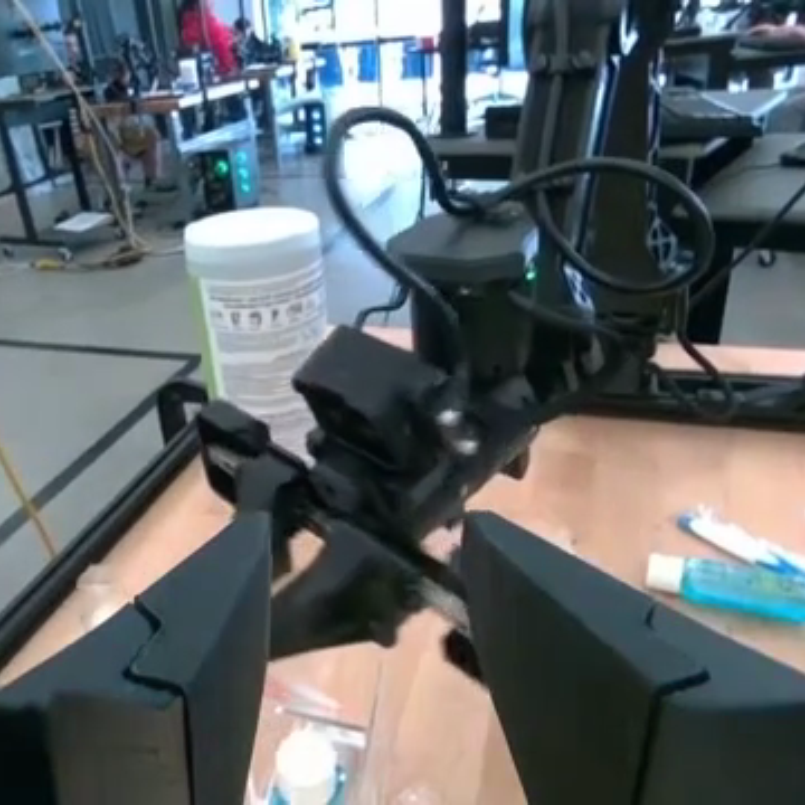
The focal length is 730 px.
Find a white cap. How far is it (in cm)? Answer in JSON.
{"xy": [302, 752], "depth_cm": 39.0}
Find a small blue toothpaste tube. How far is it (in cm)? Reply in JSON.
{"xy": [725, 584], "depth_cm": 44.6}
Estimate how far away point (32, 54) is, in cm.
429.5
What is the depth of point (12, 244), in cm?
471.9
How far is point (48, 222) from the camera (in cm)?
487.5
